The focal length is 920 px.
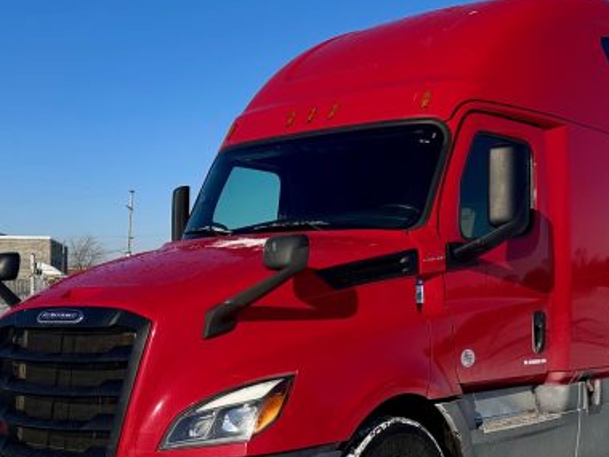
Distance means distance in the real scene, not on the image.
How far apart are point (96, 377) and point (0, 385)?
2.42 feet

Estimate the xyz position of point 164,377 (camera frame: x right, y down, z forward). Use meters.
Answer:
(-0.58, 0.62, 3.90)

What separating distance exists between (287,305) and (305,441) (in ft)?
2.00

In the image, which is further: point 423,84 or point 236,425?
point 423,84

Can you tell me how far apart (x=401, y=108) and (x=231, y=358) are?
2064 millimetres

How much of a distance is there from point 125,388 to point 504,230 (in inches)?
84.9

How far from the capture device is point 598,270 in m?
5.99

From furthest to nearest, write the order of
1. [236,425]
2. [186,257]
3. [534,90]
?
[534,90] → [186,257] → [236,425]

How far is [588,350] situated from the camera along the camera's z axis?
5.81m

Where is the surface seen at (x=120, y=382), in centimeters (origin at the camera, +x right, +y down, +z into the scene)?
(-77, 65, 399)

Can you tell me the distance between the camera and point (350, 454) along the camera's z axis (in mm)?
4182

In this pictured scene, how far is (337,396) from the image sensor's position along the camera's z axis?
4.09 m

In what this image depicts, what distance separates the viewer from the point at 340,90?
19.0ft

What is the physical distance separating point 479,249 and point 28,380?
7.68ft

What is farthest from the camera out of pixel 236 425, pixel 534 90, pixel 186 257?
pixel 534 90

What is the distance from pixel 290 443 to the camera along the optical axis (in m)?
3.92

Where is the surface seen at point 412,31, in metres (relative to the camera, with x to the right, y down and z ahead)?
(0.70, -1.27, 5.97)

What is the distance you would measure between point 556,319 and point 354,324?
1836 millimetres

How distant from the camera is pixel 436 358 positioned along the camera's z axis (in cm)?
469

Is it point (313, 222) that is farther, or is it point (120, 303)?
point (313, 222)

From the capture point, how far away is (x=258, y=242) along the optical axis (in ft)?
15.9

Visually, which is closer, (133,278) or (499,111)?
(133,278)

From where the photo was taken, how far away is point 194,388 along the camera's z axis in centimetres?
390
